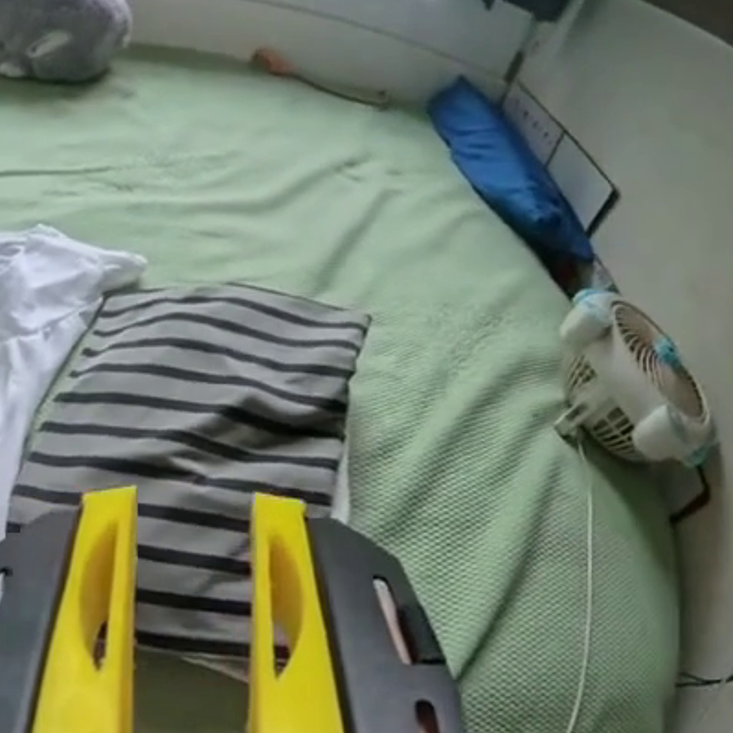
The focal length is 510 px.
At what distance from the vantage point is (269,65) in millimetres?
1515

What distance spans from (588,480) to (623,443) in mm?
87

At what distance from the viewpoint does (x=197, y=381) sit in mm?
488

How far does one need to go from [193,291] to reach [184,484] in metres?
0.249

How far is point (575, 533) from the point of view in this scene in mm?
651

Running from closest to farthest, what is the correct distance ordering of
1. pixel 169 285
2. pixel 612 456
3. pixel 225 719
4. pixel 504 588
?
pixel 225 719, pixel 504 588, pixel 169 285, pixel 612 456

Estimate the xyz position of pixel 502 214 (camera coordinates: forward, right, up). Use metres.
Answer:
(1.225, 0.325, 0.359)

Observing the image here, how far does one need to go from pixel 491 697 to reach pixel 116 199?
0.884 metres

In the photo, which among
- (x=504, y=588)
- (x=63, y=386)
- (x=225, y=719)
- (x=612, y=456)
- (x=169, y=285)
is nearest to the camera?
(x=225, y=719)

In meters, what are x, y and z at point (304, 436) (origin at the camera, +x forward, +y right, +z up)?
(0.512, -0.062, -0.068)

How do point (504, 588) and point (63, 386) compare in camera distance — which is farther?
point (504, 588)

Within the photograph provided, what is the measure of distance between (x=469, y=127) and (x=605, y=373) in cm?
97.7

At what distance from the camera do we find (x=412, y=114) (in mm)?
1585

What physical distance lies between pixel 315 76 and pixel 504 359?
4.032 ft

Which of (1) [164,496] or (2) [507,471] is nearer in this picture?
(1) [164,496]

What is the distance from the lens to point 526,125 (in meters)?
1.578

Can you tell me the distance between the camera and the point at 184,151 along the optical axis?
0.980 m

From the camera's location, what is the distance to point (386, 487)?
0.579 m

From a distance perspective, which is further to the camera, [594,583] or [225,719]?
[594,583]

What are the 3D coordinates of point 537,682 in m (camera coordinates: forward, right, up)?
(0.503, 0.215, -0.330)

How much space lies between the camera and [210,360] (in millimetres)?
507

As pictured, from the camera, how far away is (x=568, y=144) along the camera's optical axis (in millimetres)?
1373

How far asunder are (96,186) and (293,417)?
2.022 feet
